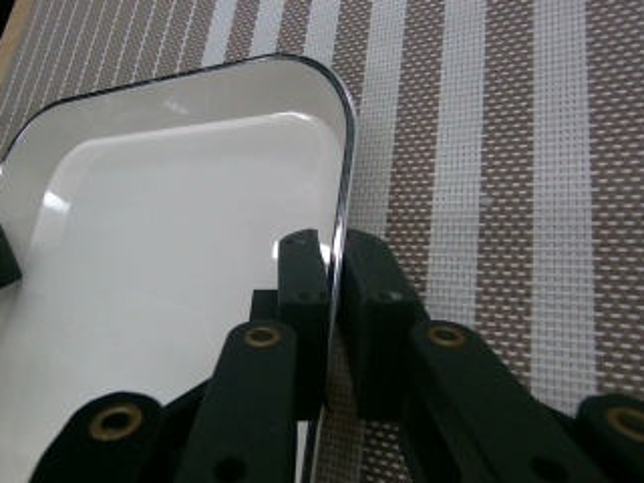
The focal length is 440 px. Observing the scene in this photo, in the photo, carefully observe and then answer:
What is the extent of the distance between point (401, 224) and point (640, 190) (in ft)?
0.164

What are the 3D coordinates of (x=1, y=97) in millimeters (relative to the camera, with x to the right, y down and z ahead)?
(-176, -79, 227)

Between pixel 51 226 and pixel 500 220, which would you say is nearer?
pixel 500 220

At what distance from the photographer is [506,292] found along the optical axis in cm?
9.9

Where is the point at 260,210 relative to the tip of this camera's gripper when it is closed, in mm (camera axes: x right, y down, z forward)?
(-20, -16, 19)

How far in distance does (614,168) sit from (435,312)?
49 millimetres

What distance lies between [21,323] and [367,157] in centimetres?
14.5

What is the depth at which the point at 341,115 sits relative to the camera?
97 mm

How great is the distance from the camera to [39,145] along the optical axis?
170mm

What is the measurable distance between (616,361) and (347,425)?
57 millimetres

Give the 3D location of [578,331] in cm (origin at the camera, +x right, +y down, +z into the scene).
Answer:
(5.2, 1.8, 9.1)

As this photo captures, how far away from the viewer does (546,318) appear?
0.309 ft

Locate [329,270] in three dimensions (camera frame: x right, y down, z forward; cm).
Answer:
(0.1, 0.6, 8.7)

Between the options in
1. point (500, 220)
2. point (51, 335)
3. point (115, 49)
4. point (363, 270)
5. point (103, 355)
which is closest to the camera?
point (363, 270)

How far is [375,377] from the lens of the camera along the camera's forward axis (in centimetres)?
7.5

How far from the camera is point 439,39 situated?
0.125 metres

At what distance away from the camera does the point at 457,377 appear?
0.061m

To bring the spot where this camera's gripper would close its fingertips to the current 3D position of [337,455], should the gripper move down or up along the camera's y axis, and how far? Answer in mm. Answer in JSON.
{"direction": "down", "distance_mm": 44}

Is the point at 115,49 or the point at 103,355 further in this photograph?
the point at 115,49

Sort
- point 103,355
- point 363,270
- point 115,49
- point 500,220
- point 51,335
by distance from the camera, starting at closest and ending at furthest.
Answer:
point 363,270 → point 500,220 → point 103,355 → point 51,335 → point 115,49

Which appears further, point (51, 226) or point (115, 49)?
point (115, 49)

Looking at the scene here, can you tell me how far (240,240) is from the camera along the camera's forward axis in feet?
0.419

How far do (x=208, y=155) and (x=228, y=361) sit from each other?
9.4 centimetres

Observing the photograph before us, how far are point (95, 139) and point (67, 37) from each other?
85 mm

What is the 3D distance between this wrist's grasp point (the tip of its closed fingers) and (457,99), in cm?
5.6

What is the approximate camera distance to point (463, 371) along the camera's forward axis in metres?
0.062

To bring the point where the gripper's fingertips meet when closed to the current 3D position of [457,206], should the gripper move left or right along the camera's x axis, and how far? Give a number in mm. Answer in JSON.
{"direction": "right", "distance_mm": 32}
